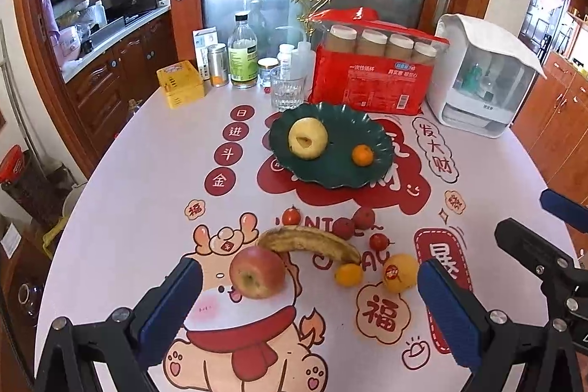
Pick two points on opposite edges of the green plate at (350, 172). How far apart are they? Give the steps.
Real size: about 23.9 cm
Edges: (268, 145), (393, 145)
Apparent size = 393 - 268 = 125 px
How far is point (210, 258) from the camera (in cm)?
33.4
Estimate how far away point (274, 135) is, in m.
0.471
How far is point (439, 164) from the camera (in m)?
0.497
